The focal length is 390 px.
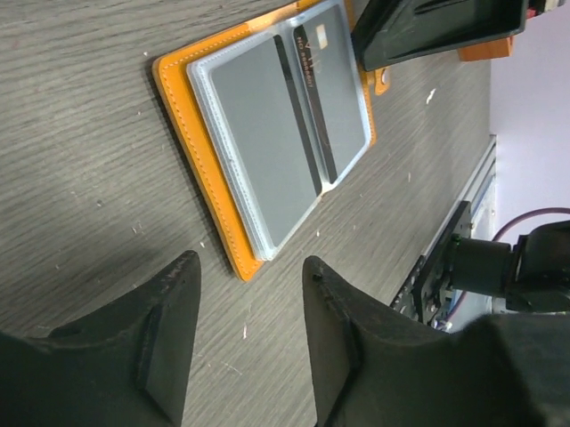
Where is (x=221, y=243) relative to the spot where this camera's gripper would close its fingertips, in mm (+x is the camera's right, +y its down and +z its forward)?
(-15, -5, 25)

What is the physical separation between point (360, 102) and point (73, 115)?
17.7 cm

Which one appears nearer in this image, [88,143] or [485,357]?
[485,357]

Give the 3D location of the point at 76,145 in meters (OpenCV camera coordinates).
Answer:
(-0.066, -0.022, 0.117)

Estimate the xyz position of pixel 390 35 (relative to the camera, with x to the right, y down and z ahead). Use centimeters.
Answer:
(5.6, -9.6, 21.1)

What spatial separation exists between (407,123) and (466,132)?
217 mm

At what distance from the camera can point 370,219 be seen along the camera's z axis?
0.991 ft

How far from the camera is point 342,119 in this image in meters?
0.23

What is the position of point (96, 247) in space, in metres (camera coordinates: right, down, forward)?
(-0.064, 0.012, 0.126)

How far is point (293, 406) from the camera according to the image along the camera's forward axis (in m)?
0.24

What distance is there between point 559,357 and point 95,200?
0.413 feet

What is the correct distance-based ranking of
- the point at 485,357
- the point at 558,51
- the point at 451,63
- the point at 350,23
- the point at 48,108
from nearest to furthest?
the point at 485,357
the point at 48,108
the point at 350,23
the point at 451,63
the point at 558,51

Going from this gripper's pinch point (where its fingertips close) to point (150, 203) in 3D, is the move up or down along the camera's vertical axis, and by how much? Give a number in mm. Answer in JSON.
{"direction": "up", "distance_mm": 23}

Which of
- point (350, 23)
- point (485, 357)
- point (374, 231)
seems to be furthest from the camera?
point (374, 231)

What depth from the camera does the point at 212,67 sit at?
14.3cm

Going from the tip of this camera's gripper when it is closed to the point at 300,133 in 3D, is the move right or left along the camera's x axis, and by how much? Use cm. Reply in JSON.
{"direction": "right", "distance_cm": 2.1}

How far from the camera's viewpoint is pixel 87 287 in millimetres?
125

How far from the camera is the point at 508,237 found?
742 millimetres

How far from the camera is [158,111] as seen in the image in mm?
140

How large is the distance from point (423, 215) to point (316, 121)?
247 mm

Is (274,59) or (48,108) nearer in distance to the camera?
(48,108)

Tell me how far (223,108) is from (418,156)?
27.2 centimetres

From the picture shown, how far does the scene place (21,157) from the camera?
10.5 centimetres

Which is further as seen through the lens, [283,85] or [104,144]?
[283,85]

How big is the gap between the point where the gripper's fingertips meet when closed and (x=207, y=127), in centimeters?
5.5

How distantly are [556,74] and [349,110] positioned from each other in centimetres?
52.2

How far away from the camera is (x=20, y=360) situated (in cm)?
4.0
